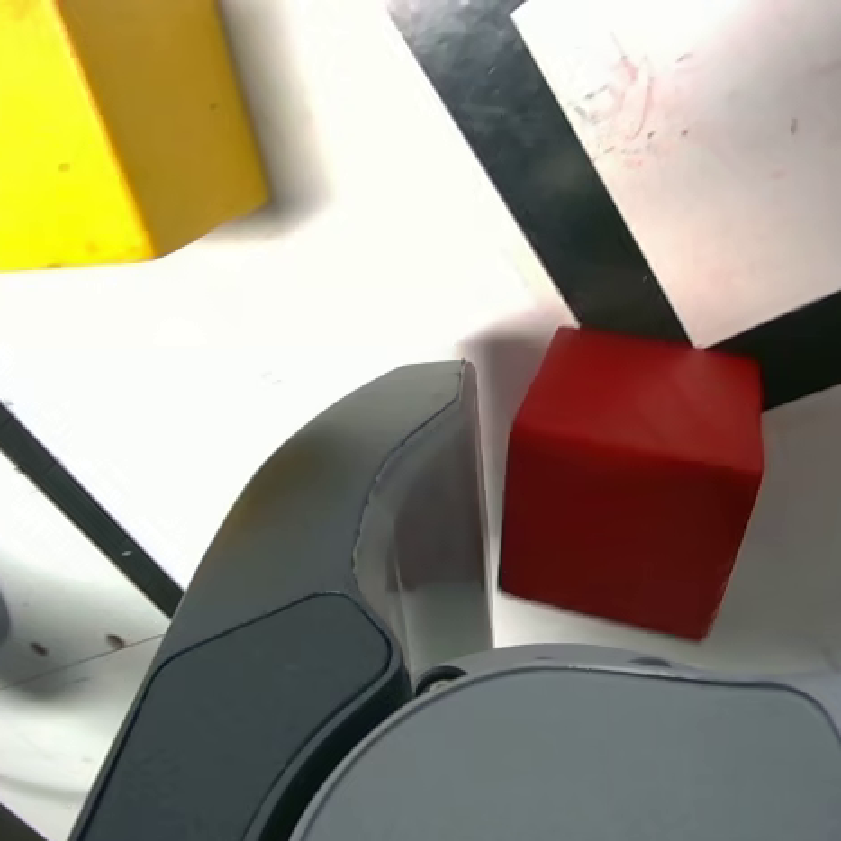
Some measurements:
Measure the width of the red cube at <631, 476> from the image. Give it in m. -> Approximately 0.038 meters.
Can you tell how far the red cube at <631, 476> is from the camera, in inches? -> It's roughly 4.2 inches from the lens.
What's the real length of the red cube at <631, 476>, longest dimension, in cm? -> Roughly 5.4 centimeters at its longest.
